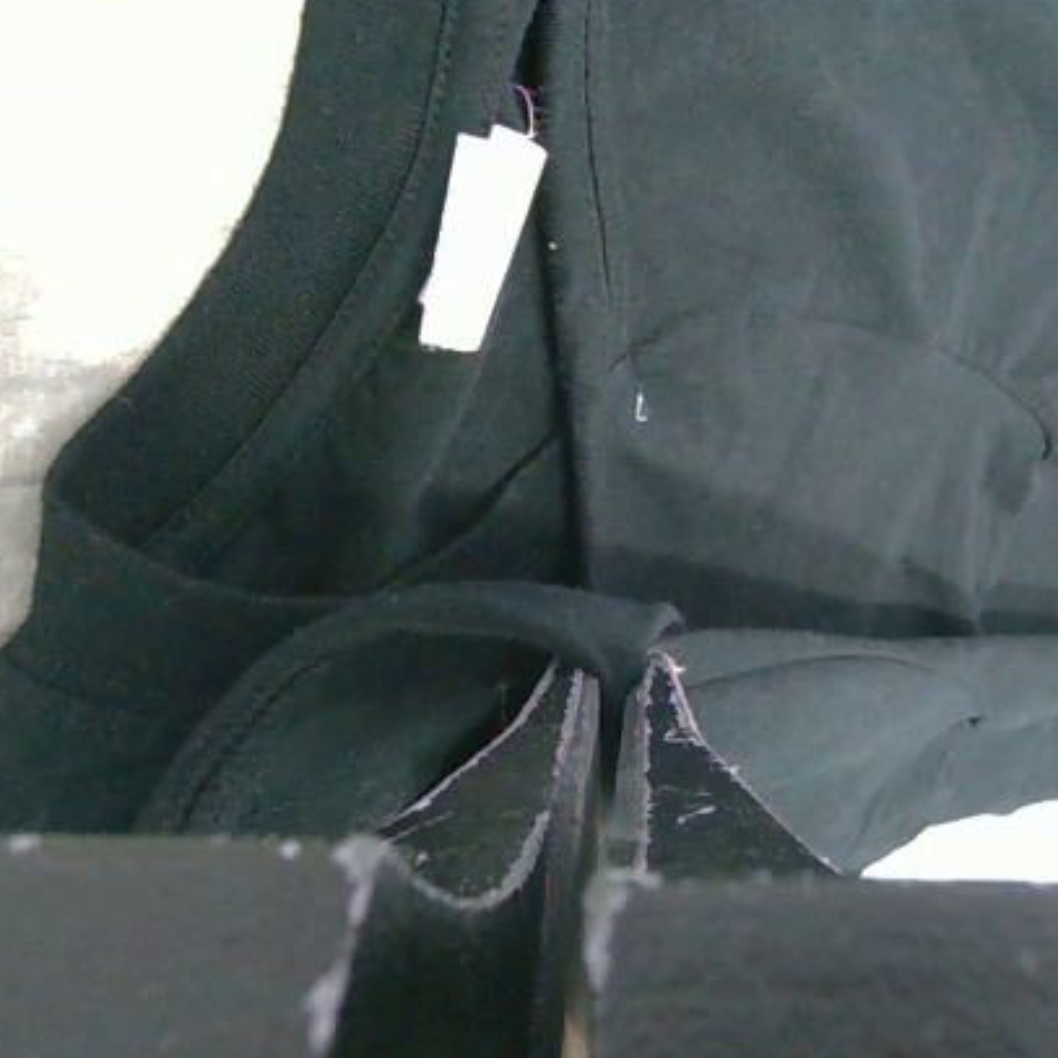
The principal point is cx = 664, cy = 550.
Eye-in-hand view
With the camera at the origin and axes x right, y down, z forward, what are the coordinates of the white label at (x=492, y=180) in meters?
(-0.026, -0.056, 0.155)

